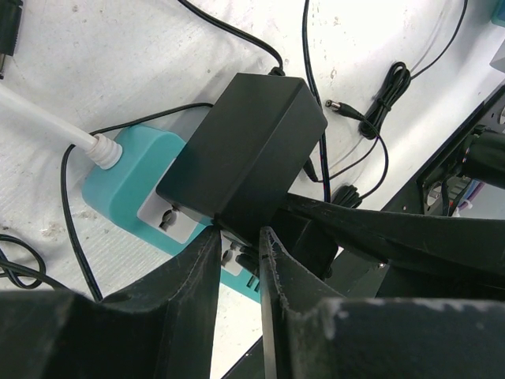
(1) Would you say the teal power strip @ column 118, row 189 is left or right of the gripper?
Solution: Left
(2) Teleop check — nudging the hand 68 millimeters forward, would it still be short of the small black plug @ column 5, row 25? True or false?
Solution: False
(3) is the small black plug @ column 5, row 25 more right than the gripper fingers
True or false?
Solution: False
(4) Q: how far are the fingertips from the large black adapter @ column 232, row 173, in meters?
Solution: 0.030 meters
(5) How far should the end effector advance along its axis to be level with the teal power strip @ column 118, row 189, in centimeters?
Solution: 1.2 centimeters
